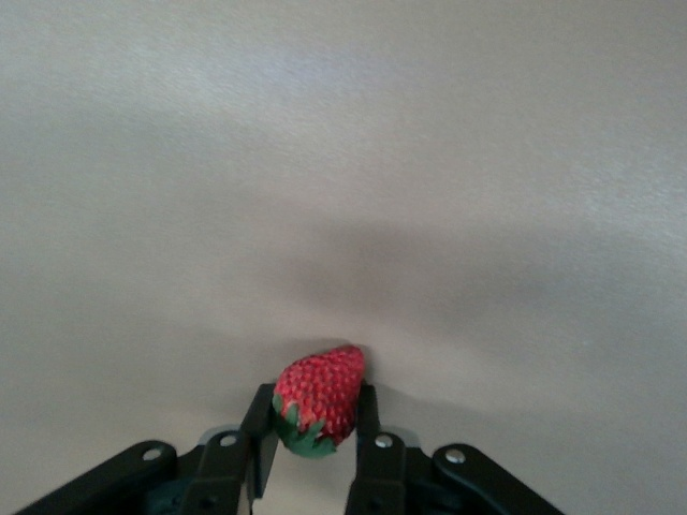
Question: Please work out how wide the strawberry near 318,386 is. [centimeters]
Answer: Somewhere near 2.7 cm.

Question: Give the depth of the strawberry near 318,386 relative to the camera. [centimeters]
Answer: Roughly 13.4 cm from the viewpoint.

